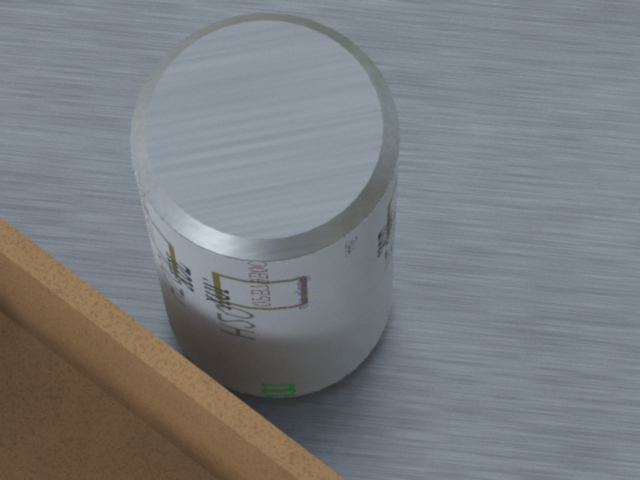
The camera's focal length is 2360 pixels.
The point at <33, 297> sits 25.0 in from the camera.
The point at <426, 211> sits 27.4 in from the camera.
The point at <285, 166> sits 22.5 in from the camera.
The can @ <270, 200> sits 22.3 in from the camera.
The point at <404, 210> sits 27.5 in from the camera.
The point at <22, 311> sits 26.0 in from the camera.
The direct distance between the point at <22, 311> and the can @ <270, 200> works out to 4.8 in.
